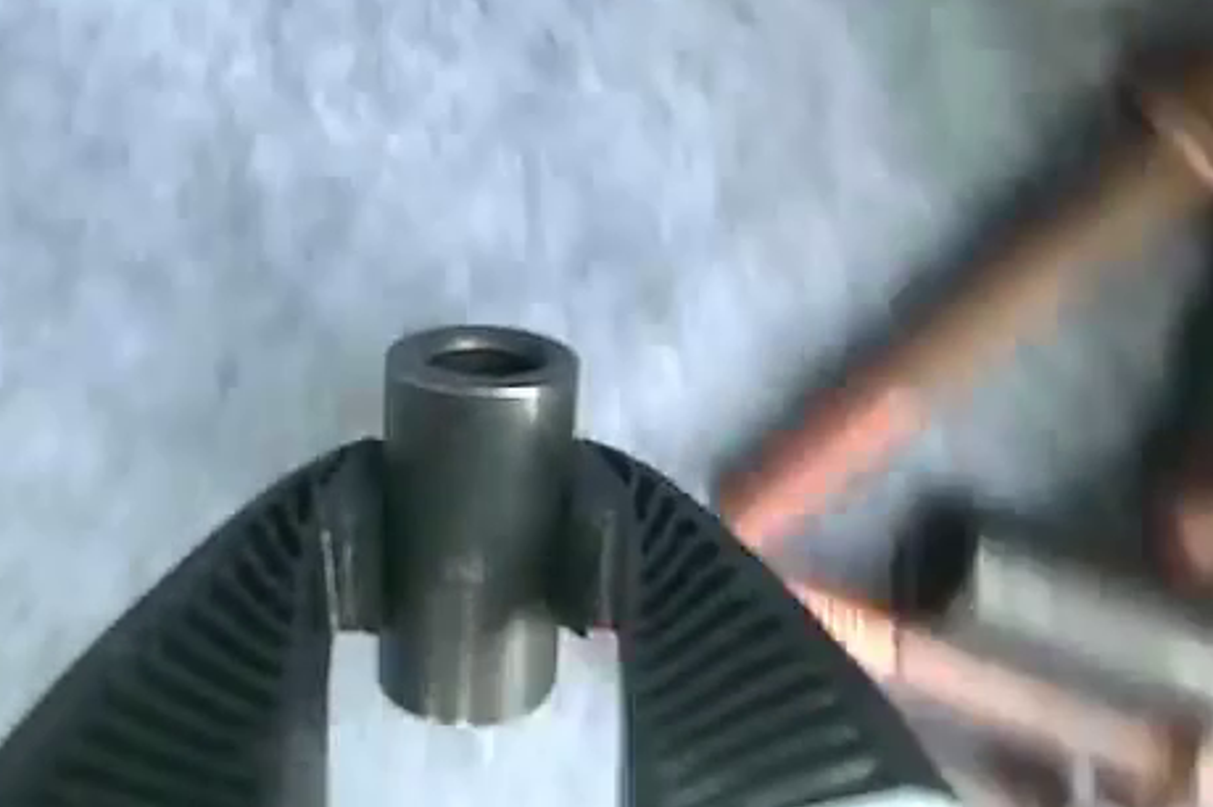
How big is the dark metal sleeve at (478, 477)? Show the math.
Real size ≈ 3.8 cm
Edges: (472, 723), (482, 328)
Size in pixels = sqrt((482 - 472)^2 + (723 - 328)^2) = 395 px
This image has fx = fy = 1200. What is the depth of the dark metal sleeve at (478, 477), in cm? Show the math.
Depth = focal length * real size / size in pixels = 1200 * 3.8 / 395 = 11.5 cm
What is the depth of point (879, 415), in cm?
14.2
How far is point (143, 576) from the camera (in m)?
0.150
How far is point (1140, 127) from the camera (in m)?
0.143
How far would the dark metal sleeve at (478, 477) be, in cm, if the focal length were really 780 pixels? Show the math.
Depth = focal length * real size / size in pixels = 780 * 3.8 / 395 = 7.5 cm
